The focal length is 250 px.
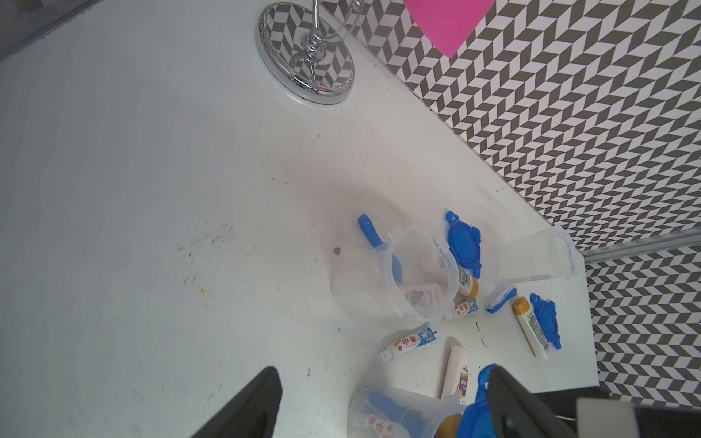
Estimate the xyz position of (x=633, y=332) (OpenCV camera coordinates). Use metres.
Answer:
(0.722, 0.251, 0.677)

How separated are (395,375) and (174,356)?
24.9 cm

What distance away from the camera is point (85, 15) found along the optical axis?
0.258 metres

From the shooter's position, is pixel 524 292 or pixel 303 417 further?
pixel 524 292

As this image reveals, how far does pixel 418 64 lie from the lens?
1.609ft

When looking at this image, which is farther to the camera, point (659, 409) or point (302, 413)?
point (302, 413)

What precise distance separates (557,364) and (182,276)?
0.716 metres

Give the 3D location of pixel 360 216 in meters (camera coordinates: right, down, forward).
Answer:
(-0.016, -0.025, 0.363)

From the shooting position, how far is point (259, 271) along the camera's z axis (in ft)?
0.909

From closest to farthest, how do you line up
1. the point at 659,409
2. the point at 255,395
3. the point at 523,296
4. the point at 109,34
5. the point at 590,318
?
the point at 255,395
the point at 659,409
the point at 109,34
the point at 523,296
the point at 590,318

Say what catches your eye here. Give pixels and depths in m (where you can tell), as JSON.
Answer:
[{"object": "toothpaste tube", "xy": [409, 341], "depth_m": 0.342}, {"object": "clear tub", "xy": [398, 413]}, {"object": "toothbrush", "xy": [500, 298], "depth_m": 0.490}]

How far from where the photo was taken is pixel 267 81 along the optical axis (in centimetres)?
35.0

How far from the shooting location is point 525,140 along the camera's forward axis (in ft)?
1.853

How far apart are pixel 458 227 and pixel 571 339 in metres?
0.446

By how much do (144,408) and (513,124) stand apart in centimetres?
70.5

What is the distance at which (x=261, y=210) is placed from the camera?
29.6 cm

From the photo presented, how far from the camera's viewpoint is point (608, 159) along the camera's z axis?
555mm

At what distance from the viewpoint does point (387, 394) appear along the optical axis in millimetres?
283
